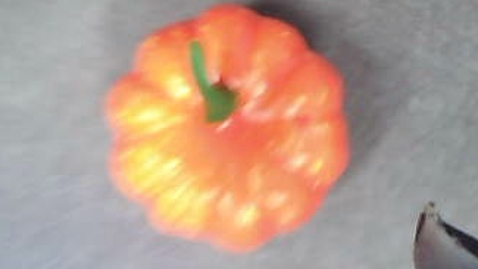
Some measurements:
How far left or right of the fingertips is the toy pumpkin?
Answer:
That's 14mm to the right.
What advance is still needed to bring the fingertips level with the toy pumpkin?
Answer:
84mm along the approach axis.
